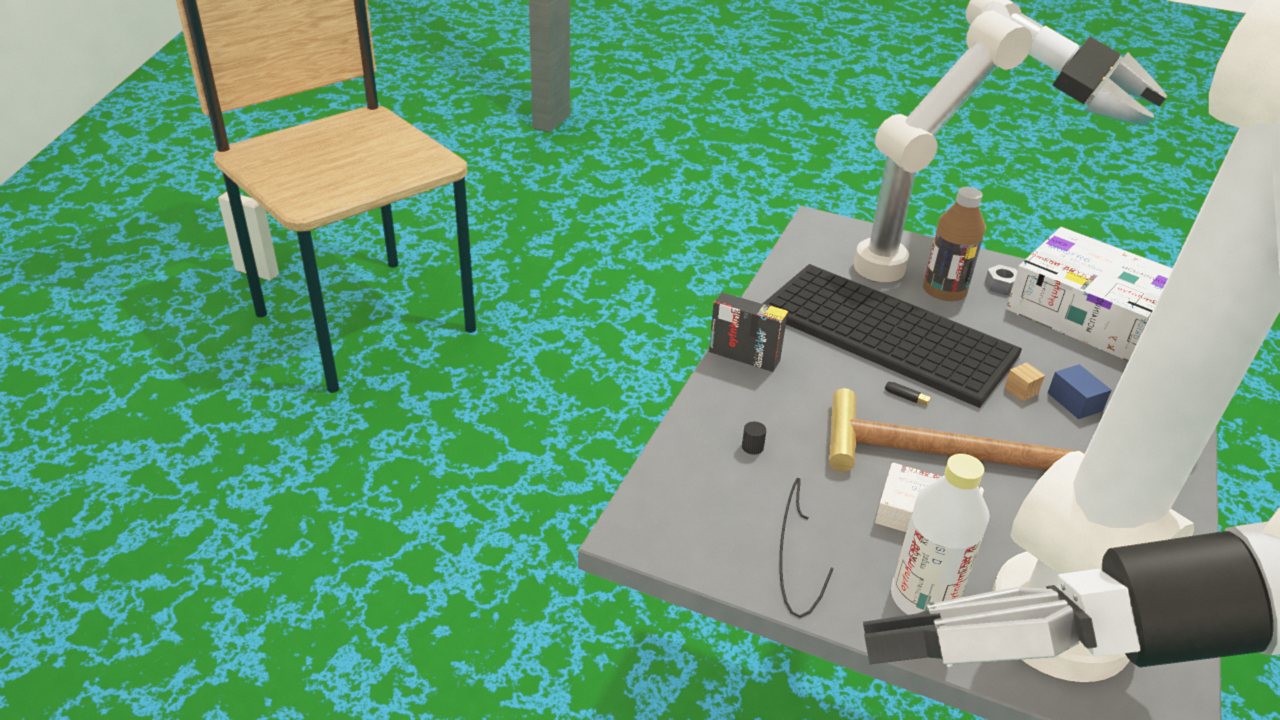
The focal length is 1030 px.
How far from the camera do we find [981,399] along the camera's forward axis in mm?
1194

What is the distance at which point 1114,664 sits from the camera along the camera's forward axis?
897 mm

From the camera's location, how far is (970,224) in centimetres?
131.1

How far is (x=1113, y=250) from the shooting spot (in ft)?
4.462

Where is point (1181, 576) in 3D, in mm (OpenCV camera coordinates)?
(308, 123, 588)

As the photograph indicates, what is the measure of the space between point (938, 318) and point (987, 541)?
0.364 metres

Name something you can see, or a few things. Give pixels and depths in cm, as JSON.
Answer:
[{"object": "bottle", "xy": [956, 248], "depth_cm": 132.7}, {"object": "hammer", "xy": [924, 440], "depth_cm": 112.2}]

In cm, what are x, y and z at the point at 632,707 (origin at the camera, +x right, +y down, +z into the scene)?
(-1.3, 59.6, 177.4)

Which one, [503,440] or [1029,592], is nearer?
[1029,592]

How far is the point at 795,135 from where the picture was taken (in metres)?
3.567

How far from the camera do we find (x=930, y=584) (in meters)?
0.926

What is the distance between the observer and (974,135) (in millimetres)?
3620

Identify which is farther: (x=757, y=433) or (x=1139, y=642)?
(x=757, y=433)

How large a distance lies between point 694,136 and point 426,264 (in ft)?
3.776

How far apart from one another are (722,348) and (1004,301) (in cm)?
41.1

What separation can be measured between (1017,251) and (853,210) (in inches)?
19.41

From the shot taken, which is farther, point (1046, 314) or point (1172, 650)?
point (1046, 314)

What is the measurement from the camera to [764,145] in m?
3.497
